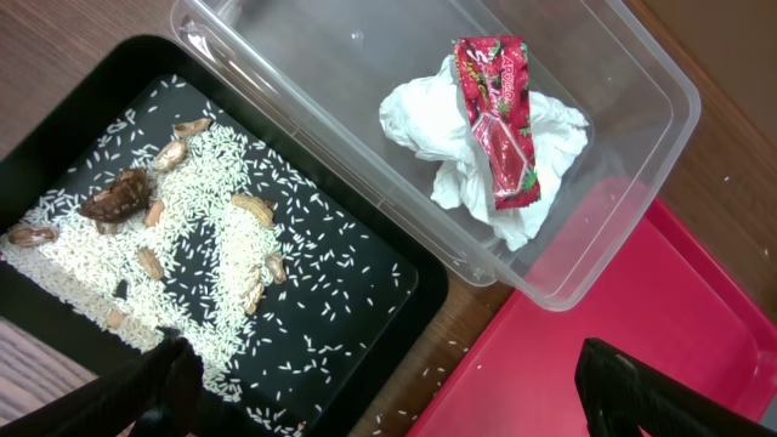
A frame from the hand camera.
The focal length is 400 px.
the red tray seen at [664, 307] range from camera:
383 mm
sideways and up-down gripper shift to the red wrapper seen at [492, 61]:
right 77 mm, up 49 mm
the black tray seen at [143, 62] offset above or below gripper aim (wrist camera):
up 52 mm
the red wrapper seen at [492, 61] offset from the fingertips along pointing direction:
247 mm
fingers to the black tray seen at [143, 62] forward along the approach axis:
211 mm
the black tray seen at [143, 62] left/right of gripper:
left
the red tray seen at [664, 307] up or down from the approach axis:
down
